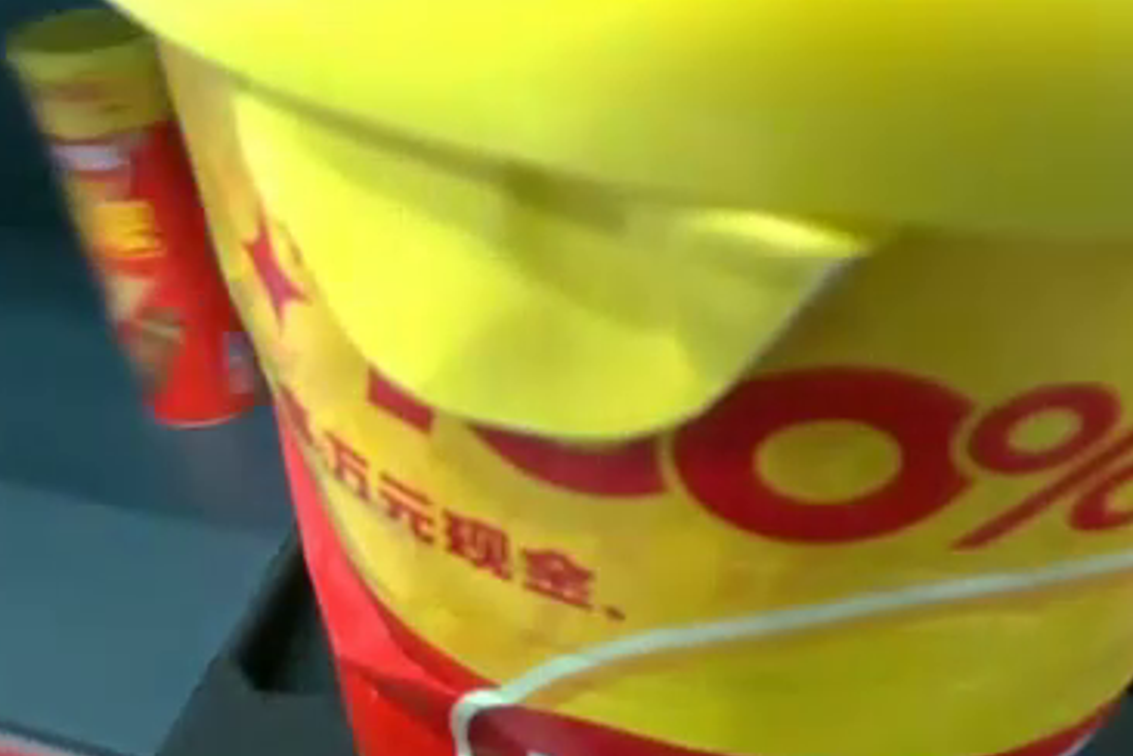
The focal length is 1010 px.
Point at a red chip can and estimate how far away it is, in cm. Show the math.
Pixel: (82, 51)
Edge pixels: (66, 13), (225, 420)
Apparent size = √((225 − 66)² + (420 − 13)²) = 437 px
Actual size ≈ 19.9 cm
Depth = focal length × actual size ÷ apparent size = 1010 × 19.9 ÷ 437 = 46.0 cm
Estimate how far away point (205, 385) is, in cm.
50.6
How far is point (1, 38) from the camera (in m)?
0.530
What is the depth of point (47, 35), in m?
0.432
